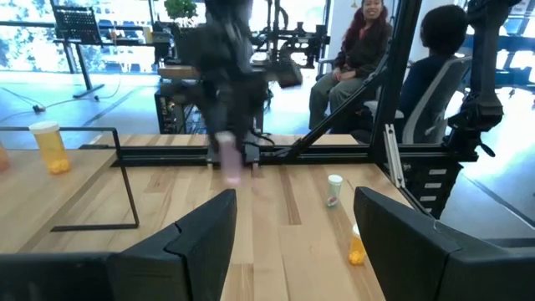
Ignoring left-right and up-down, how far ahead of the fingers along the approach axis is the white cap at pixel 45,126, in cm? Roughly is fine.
20 centimeters

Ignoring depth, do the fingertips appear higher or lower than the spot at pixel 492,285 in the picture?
higher

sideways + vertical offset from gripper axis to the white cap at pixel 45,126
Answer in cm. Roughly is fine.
27 centimeters left, 2 centimeters down

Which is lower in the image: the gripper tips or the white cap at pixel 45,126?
the gripper tips

